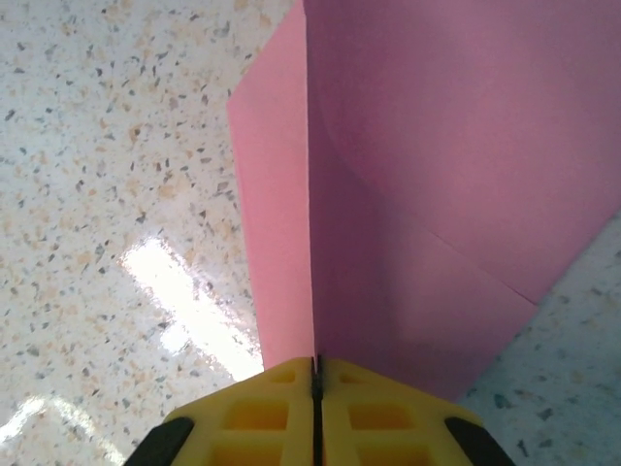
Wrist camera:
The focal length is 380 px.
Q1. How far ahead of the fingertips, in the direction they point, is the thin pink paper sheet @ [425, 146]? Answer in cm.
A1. About 2.7 cm along the axis.

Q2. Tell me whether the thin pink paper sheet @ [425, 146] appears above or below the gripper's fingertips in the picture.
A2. The thin pink paper sheet @ [425, 146] appears above the gripper's fingertips in the picture.

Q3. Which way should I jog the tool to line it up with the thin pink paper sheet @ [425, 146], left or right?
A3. Looks like right.

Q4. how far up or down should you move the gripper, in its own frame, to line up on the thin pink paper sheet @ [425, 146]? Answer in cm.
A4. You'd move 5.1 cm up.

